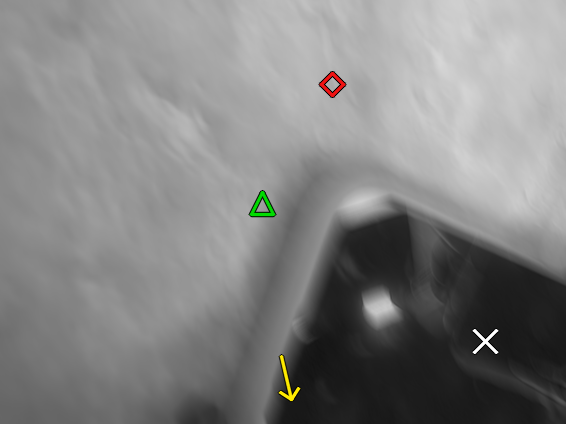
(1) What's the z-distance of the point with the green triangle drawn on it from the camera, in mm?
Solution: Maybe 105 mm.
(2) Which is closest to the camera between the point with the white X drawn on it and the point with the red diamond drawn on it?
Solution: I'd say the point with the red diamond drawn on it.
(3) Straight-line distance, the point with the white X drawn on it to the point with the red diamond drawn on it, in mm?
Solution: About 79 mm, straight-line.
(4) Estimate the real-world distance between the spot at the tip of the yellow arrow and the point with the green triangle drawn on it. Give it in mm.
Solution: Roughly 38 mm.
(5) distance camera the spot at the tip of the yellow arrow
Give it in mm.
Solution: The camera is 106 mm from the spot at the tip of the yellow arrow.
